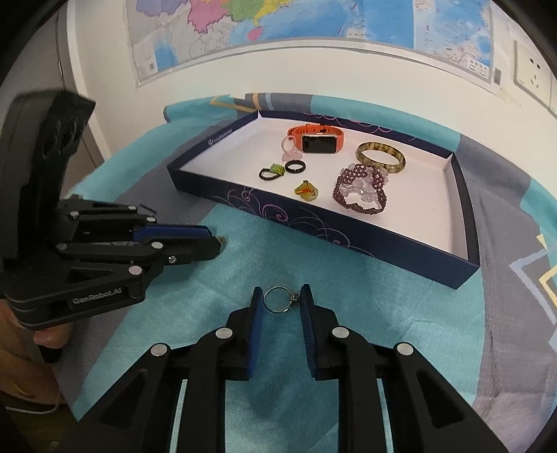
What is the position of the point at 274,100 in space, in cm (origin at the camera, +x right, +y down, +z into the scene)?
(-1.1, -25.6, 33.2)

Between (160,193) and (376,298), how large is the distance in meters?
0.249

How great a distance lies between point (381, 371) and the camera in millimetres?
63

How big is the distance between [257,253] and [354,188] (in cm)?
10.5

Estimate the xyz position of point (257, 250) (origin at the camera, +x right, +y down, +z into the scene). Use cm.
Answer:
(-1.7, 0.7, 15.9)

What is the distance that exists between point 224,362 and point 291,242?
10.7 centimetres

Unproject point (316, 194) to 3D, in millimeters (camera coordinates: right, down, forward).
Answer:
(32, -40, 182)

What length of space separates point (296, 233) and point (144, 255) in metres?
0.110

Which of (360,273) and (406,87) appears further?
(406,87)

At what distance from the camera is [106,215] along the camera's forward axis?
115 millimetres

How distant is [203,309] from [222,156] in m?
0.200

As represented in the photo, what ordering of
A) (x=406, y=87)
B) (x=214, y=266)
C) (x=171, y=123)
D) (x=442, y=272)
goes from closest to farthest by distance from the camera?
(x=442, y=272) → (x=214, y=266) → (x=406, y=87) → (x=171, y=123)

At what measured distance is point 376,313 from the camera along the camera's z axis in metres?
0.118

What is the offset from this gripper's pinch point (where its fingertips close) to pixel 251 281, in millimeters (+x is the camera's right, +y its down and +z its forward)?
(-20, -9, 13)

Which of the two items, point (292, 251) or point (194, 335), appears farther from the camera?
point (292, 251)

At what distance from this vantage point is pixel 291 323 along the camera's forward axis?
0.121 metres

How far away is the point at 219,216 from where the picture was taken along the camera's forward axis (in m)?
0.186

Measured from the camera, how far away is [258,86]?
1.125ft

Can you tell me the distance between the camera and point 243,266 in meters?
0.150

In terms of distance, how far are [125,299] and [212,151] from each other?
22.1 centimetres

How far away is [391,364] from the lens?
0.062 metres

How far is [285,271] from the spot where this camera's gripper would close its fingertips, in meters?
0.022

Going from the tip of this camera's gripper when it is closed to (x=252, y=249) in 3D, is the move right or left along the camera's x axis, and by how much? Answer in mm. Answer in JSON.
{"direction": "left", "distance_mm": 22}

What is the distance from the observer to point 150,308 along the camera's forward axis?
5.18 inches

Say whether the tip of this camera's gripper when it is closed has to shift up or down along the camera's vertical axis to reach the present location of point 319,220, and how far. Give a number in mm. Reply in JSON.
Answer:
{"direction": "up", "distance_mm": 50}

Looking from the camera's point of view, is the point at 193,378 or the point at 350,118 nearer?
the point at 193,378

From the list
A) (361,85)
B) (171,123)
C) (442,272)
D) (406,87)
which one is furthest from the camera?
(171,123)
